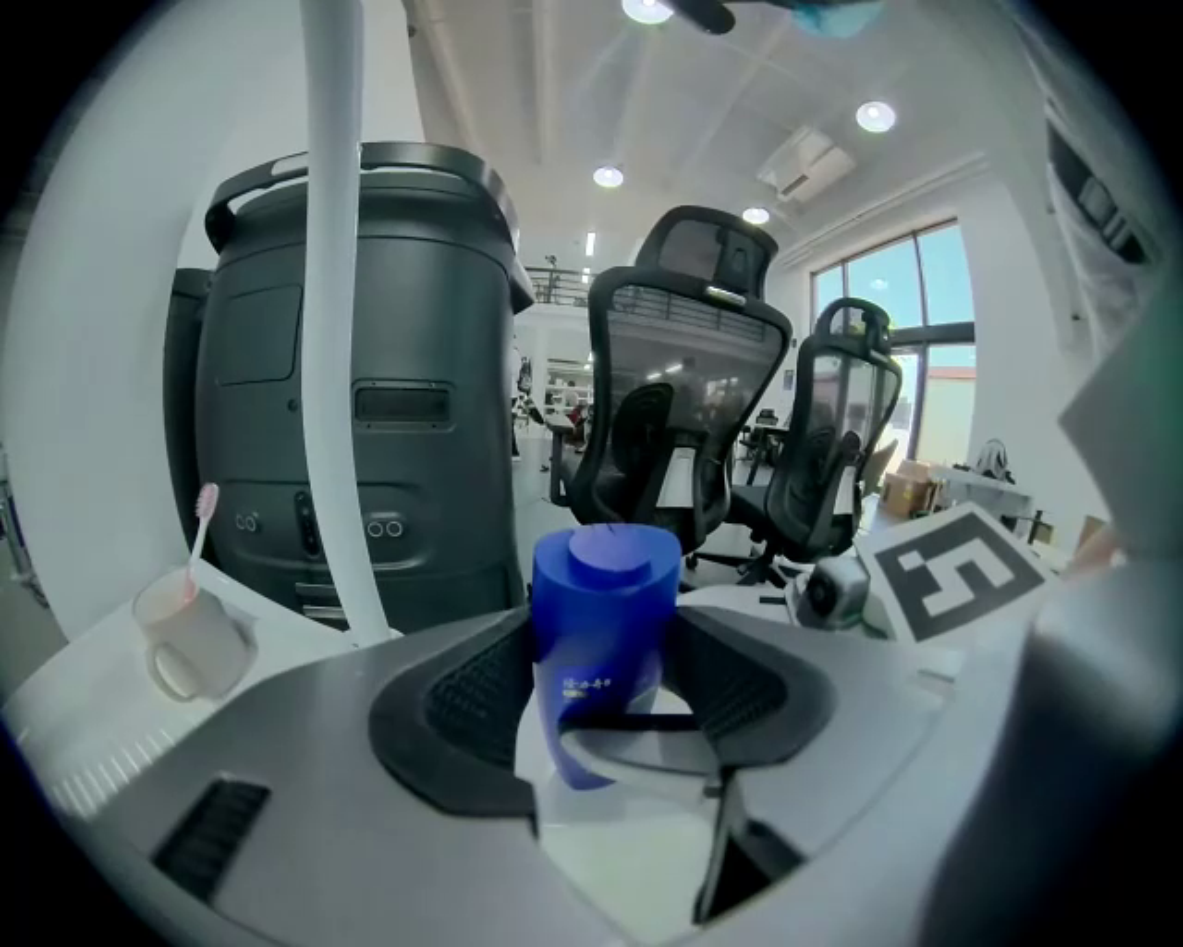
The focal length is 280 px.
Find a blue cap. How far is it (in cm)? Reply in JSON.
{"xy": [612, 550], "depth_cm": 7.8}
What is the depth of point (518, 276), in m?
0.399
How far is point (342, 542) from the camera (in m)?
0.069
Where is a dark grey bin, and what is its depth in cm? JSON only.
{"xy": [435, 306], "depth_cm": 29.0}
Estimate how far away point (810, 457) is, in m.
0.743
